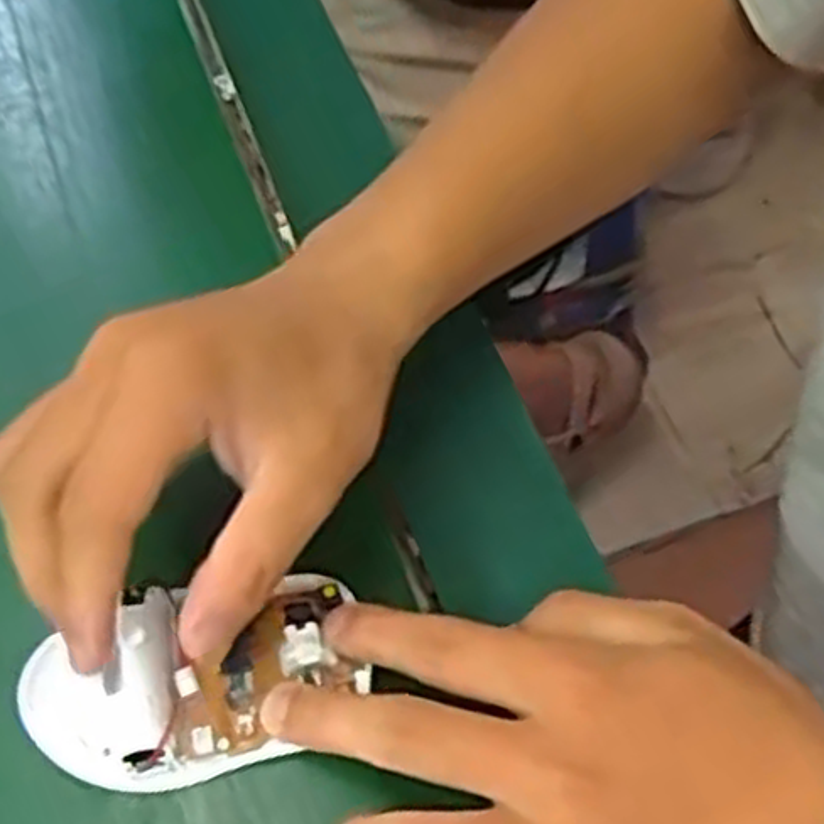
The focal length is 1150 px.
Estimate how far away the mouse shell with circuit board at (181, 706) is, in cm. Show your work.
Edge pixels: (16, 687), (351, 602)
Real size ~ 9.9 cm
Size in pixels = sqrt((351 - 16)**2 + (687 - 602)**2) = 346 px
Depth = focal length * real size / size in pixels = 1150 * 9.9 / 346 = 32.9 cm
